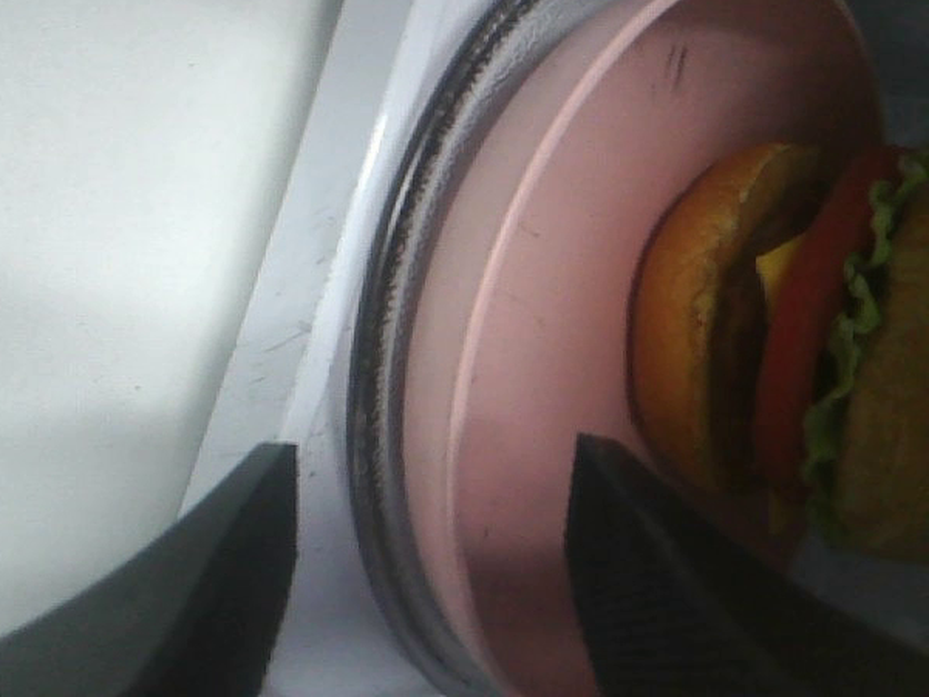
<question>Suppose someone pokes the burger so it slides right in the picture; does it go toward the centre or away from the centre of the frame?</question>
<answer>away from the centre</answer>
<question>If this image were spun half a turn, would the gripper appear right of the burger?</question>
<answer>yes</answer>
